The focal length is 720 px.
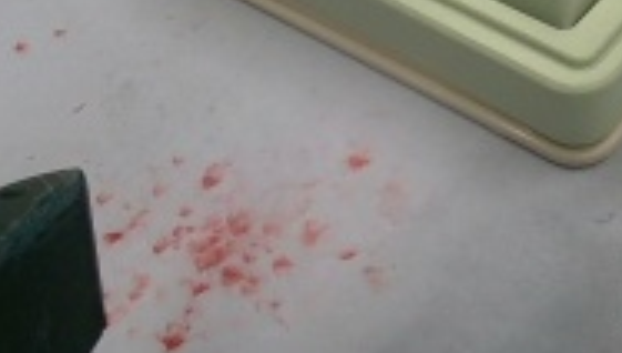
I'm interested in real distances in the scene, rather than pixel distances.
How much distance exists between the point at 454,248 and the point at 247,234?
0.04 m

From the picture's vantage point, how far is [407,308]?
0.12 metres

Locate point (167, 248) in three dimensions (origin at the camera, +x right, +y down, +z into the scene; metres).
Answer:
(-0.029, 0.015, 0.149)

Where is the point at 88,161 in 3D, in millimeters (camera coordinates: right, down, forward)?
(-52, -3, 170)

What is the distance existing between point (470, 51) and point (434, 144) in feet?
0.07

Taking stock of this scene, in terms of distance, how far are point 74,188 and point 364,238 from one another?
0.06m

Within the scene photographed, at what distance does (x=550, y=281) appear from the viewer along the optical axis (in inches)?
4.70

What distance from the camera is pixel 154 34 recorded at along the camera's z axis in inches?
7.40

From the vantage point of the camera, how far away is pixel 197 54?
0.586 feet

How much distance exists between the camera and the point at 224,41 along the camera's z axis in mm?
178

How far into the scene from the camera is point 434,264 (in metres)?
0.13

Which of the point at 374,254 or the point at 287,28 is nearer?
the point at 374,254

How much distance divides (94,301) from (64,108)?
0.09 m

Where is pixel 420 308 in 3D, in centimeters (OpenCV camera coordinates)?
(1.9, 2.3, 12.4)

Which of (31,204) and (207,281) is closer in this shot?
(31,204)

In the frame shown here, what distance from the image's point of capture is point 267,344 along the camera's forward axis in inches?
5.10

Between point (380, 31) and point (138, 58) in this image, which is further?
point (138, 58)

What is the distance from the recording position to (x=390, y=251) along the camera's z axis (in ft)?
0.43

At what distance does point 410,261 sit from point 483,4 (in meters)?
0.05

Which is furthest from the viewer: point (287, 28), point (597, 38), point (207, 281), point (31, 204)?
point (287, 28)

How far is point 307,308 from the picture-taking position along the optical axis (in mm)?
131

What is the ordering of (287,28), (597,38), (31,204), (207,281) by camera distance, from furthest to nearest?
(287,28), (207,281), (597,38), (31,204)
